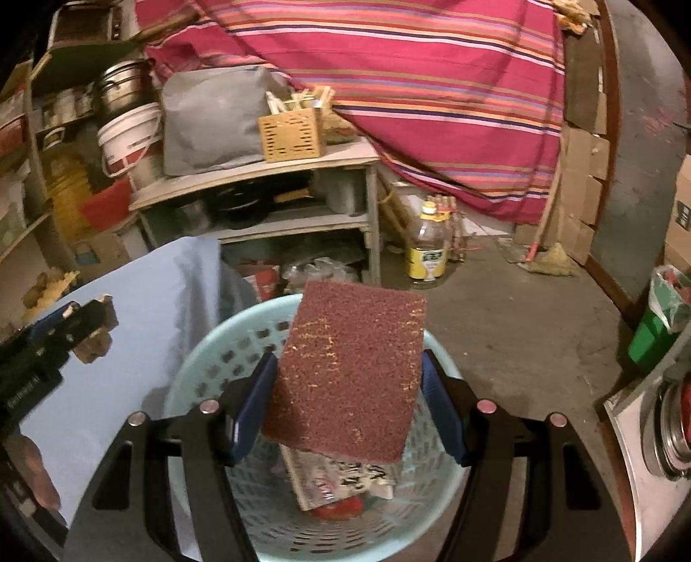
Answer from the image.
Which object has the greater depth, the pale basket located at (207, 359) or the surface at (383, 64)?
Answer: The surface at (383, 64).
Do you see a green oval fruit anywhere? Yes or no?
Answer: No.
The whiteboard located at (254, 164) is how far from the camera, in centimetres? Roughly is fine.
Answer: Whiteboard not visible.
